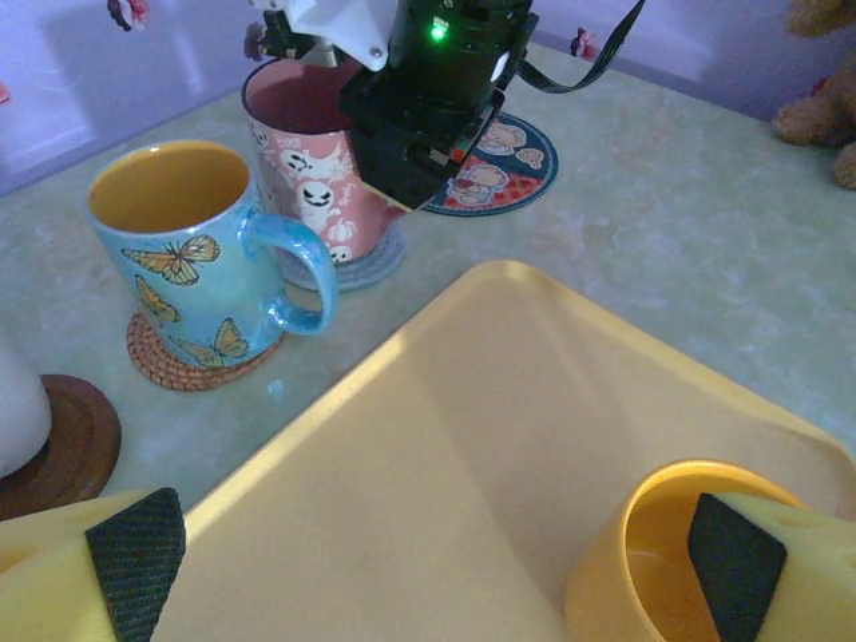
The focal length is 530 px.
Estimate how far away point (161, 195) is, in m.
0.307
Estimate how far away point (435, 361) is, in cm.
34.6
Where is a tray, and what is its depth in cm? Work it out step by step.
Pixel: (442, 442)
Edge pixels: (261, 451), (843, 451)
Apparent span = 843 − 261 = 582 px
Physical span ≈ 33.4 cm
Depth = focal length × physical span / apparent span = 530 × 33.4 / 582 = 30.4 cm
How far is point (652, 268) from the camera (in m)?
0.412
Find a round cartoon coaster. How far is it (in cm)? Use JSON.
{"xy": [502, 158], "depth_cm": 49.9}
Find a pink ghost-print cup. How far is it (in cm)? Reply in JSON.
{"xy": [314, 174], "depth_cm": 30.9}
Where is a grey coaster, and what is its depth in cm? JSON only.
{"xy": [361, 261], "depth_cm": 40.1}
